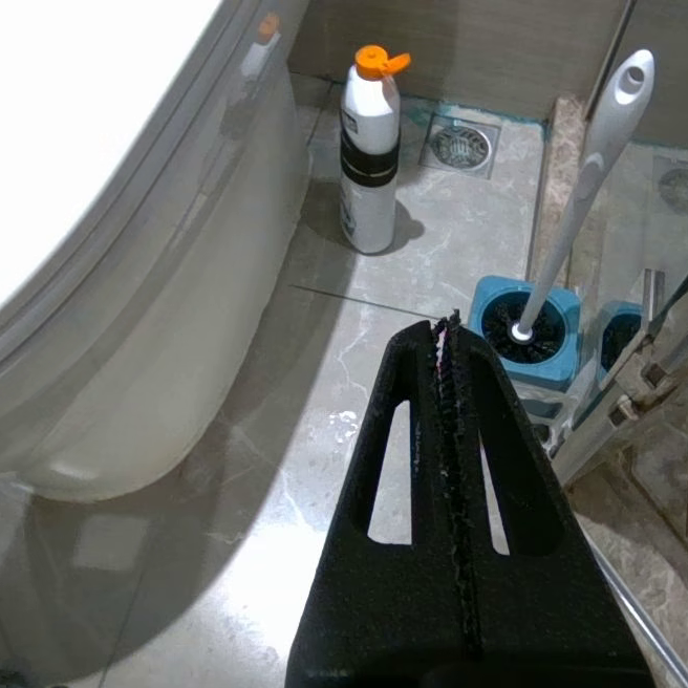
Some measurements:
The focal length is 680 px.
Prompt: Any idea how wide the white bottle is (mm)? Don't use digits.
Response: Fifty-seven millimetres

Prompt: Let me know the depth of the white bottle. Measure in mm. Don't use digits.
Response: Six hundred thirty-five millimetres

